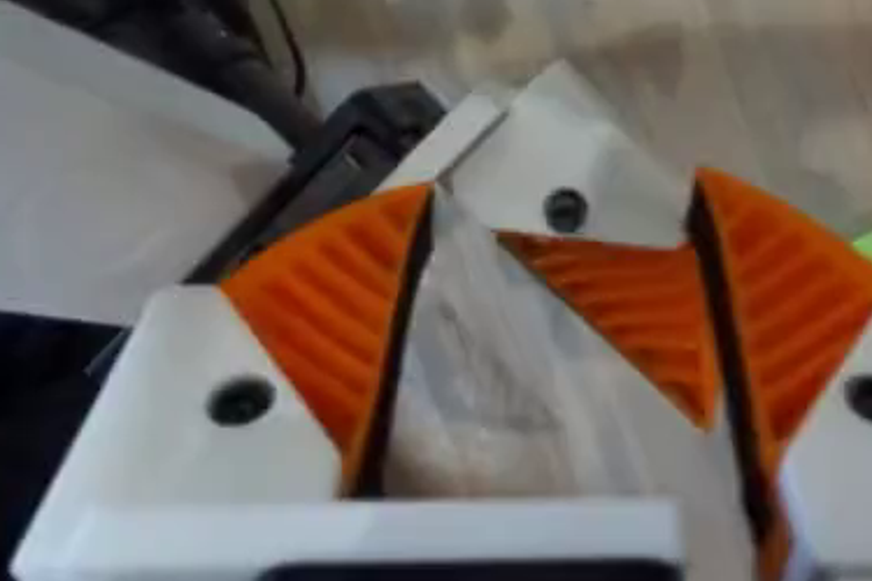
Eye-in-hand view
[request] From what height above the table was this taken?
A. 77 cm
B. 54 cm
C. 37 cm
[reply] C.
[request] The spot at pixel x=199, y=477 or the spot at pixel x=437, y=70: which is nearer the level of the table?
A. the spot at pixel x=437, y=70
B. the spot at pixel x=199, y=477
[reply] A.
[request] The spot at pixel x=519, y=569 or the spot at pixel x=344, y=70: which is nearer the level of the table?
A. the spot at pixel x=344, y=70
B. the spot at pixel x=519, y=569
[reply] A.
